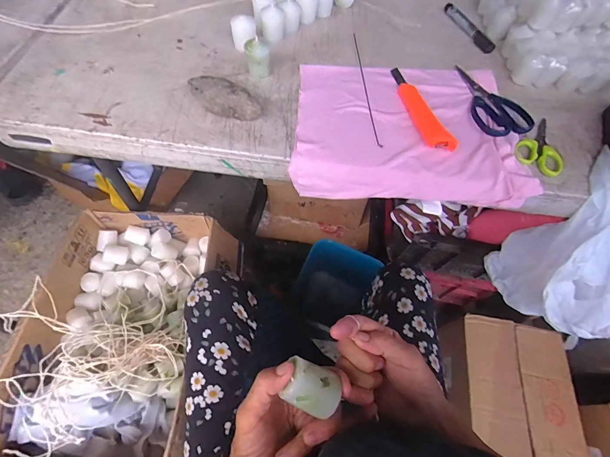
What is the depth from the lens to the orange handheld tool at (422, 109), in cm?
47.6
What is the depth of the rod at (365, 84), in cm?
51.0
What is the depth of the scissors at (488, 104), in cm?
49.7
